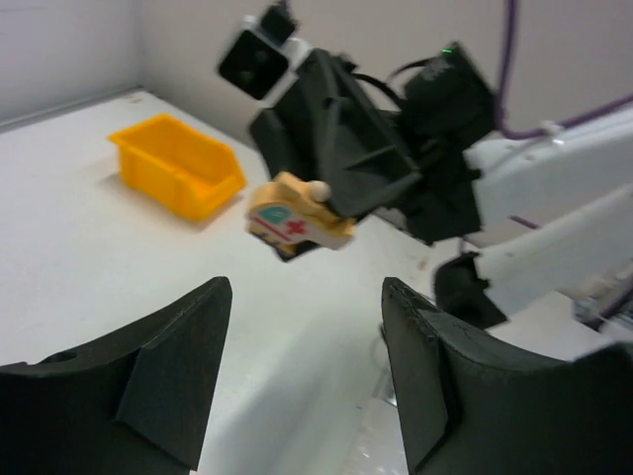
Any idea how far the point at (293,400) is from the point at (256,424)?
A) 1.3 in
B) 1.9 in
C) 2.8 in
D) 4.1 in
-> B)
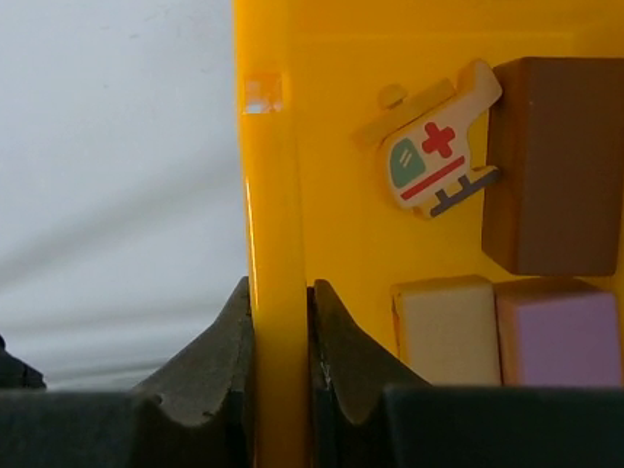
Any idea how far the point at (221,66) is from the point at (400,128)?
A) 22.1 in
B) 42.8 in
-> A)
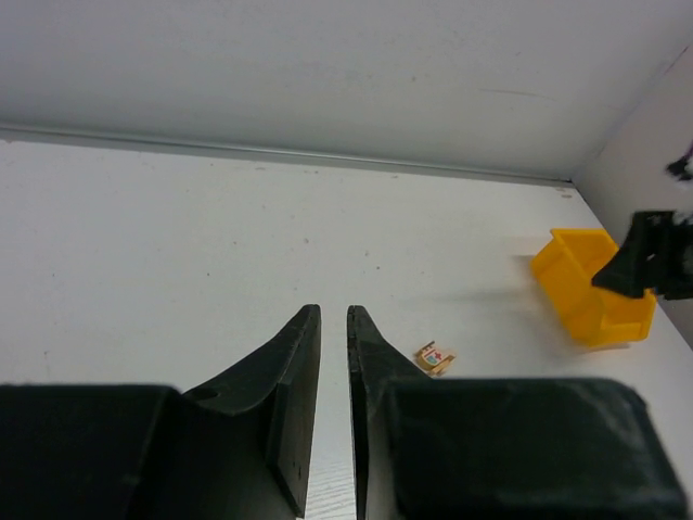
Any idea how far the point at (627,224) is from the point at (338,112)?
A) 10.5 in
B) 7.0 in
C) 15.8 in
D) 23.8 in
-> D)
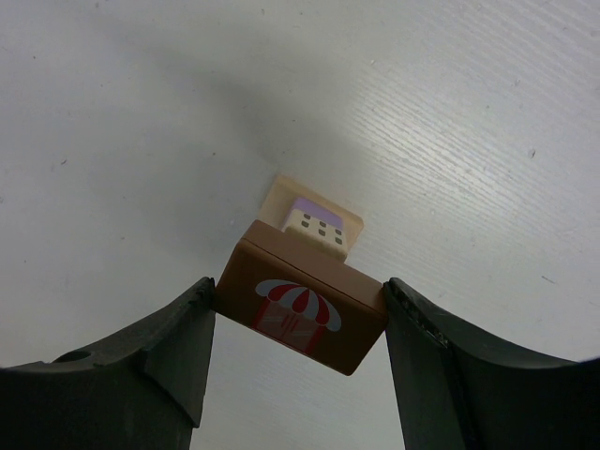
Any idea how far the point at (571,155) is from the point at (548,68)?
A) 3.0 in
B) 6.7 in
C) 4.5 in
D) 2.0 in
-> D)
